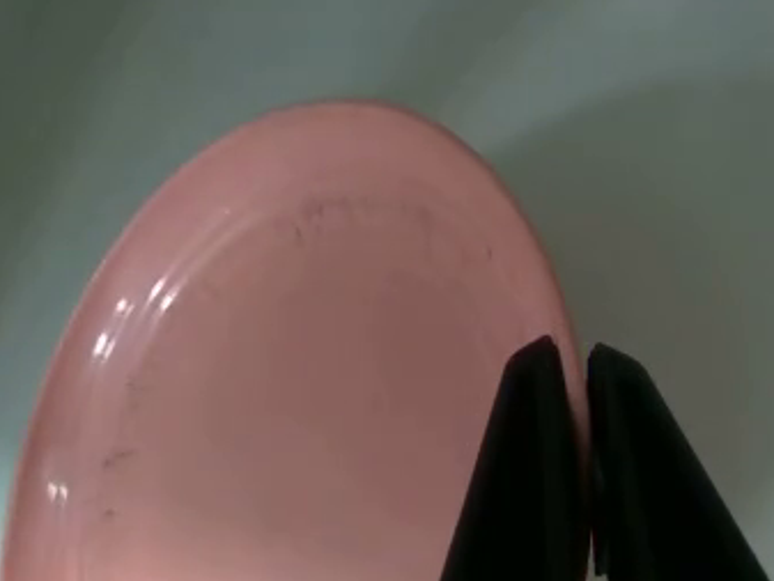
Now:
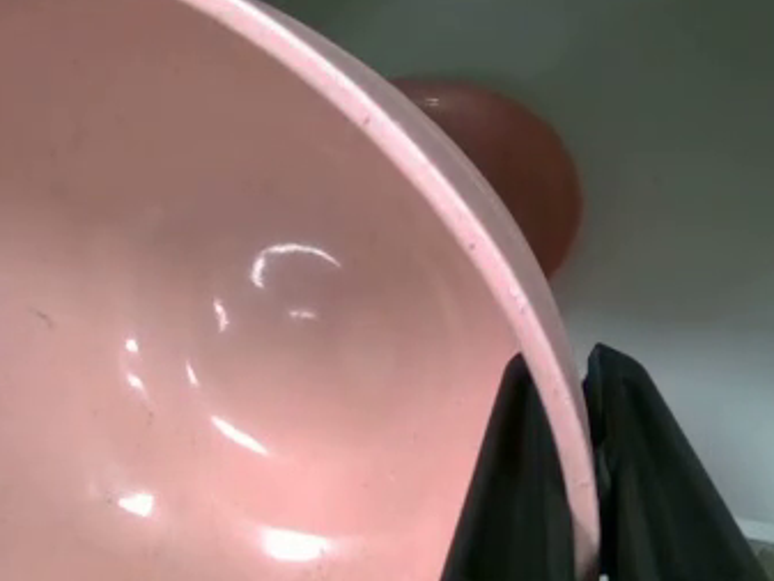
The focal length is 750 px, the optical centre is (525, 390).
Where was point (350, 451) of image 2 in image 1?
out of view
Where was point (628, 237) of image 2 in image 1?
out of view
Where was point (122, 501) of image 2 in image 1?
out of view
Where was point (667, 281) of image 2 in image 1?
out of view
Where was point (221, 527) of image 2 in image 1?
out of view
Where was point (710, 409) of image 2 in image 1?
out of view
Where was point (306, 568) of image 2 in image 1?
out of view
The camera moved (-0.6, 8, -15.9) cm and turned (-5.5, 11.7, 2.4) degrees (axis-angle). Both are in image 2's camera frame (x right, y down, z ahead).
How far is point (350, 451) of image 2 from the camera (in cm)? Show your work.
In image 1: out of view, so can't triangulate
Depth ≈ 16.5 cm
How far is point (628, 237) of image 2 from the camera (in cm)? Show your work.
In image 1: out of view, so can't triangulate
Depth ≈ 34.0 cm
